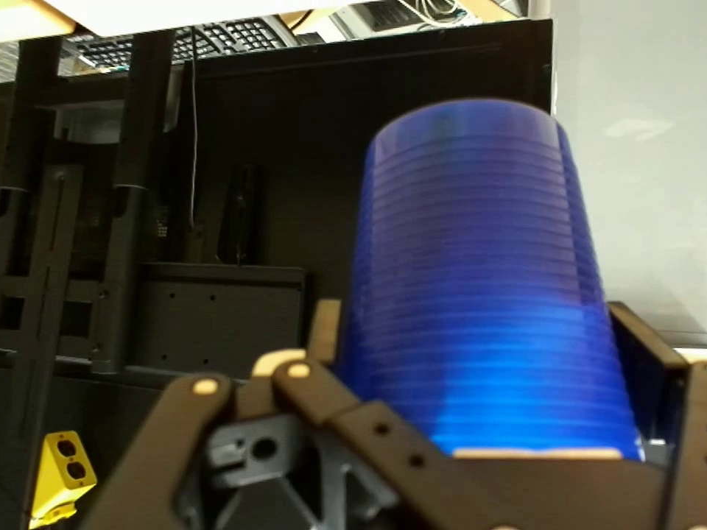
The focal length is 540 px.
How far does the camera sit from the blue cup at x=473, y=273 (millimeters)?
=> 127 mm.
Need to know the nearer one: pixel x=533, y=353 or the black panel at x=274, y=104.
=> Pixel x=533, y=353.
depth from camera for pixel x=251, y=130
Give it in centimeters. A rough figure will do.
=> 84 cm.
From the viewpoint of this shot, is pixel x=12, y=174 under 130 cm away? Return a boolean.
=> True
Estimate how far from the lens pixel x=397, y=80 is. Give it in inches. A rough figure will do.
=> 30 in.
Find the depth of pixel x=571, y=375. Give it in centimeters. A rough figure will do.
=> 12 cm.
